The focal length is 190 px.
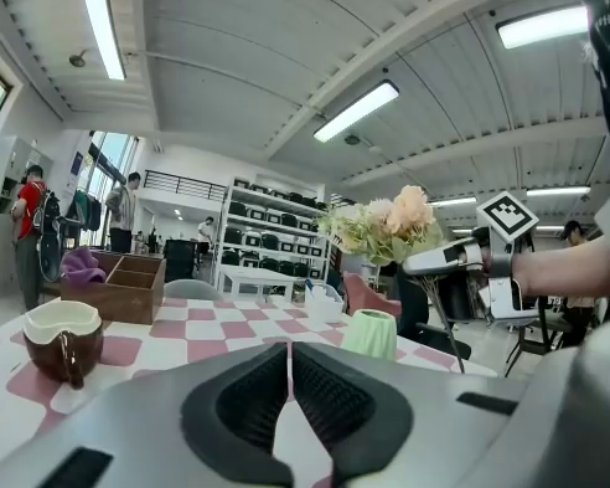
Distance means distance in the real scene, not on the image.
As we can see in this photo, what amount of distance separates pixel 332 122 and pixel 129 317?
239.2cm

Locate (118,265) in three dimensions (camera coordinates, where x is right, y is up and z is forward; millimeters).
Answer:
(-390, -41, 284)

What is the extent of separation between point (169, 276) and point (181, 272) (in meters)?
0.189

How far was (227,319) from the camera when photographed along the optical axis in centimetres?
39.3

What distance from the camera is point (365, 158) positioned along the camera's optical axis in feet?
10.704

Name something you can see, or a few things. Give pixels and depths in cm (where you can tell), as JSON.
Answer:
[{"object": "flowers", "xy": [387, 222]}, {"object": "vase", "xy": [371, 334], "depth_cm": 14.2}]

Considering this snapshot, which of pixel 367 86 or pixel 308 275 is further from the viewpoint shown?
pixel 308 275

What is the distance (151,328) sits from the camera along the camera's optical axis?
0.258 metres

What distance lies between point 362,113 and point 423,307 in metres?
1.944

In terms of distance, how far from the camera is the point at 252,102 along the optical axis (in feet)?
6.945

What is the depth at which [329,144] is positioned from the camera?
298.6 cm

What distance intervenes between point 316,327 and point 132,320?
0.406 m

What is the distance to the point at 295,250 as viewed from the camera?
10.670ft

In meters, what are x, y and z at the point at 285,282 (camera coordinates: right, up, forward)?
(-0.170, -0.345, 1.643)

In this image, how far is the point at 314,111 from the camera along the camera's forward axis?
2.003 meters

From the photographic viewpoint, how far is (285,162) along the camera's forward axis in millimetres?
3575

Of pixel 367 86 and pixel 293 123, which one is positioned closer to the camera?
pixel 367 86

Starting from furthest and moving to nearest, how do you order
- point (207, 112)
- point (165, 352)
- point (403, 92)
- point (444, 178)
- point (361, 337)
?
point (444, 178)
point (207, 112)
point (403, 92)
point (165, 352)
point (361, 337)
